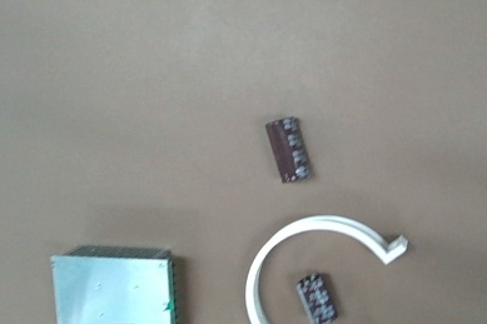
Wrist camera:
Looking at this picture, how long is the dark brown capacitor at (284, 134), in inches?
2.4 in

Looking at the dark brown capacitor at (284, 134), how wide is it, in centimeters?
3.1 cm

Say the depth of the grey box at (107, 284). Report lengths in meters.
0.506 m

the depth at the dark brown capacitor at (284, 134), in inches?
18.4 in

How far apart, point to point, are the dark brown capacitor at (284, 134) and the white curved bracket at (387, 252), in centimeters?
15.2 cm

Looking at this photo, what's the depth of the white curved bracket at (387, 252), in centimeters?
47.3 cm

